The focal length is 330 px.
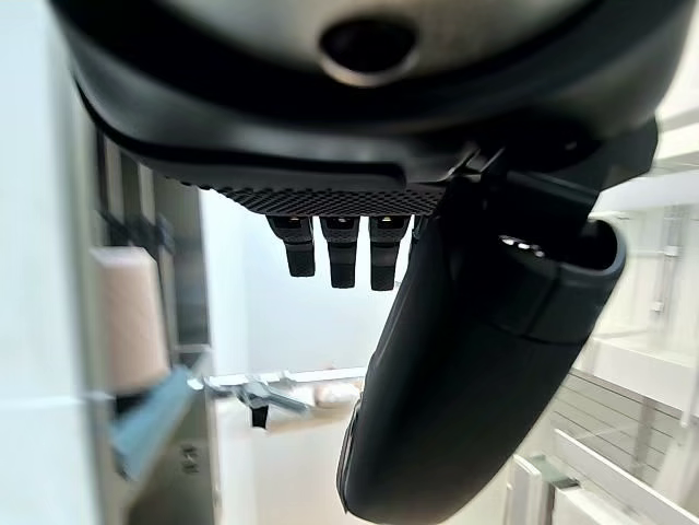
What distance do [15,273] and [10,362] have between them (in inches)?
1.54

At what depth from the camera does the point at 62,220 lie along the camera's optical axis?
183 mm

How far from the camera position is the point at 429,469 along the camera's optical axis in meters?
0.078

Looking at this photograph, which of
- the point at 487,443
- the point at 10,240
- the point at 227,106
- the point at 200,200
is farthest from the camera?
the point at 200,200

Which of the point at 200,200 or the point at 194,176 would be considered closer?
the point at 194,176

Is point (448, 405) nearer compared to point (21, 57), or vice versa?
point (448, 405)

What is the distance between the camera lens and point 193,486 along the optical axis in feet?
1.767

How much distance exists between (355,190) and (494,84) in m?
0.035

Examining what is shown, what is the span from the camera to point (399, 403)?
72 mm

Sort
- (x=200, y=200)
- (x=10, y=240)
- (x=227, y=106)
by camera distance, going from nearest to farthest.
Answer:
(x=227, y=106) → (x=10, y=240) → (x=200, y=200)

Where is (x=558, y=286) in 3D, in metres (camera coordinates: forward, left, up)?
(0.054, -0.031, -0.002)

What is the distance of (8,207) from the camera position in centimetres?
14.4

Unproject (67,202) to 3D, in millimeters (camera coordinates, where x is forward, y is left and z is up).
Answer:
(187, 169, 41)

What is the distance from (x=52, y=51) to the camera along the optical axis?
0.176 metres

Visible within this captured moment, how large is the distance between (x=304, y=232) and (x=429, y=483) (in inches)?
3.36

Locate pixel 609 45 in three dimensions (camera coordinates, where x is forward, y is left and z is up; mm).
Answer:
(44, -33, 31)

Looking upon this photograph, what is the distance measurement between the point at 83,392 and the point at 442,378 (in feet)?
0.743

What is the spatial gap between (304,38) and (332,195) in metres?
0.037

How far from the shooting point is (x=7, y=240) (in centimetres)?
14.2

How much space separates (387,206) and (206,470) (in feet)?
2.063

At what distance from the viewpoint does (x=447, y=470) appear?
78 millimetres

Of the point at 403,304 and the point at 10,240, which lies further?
the point at 10,240

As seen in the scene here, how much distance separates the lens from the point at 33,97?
0.526ft
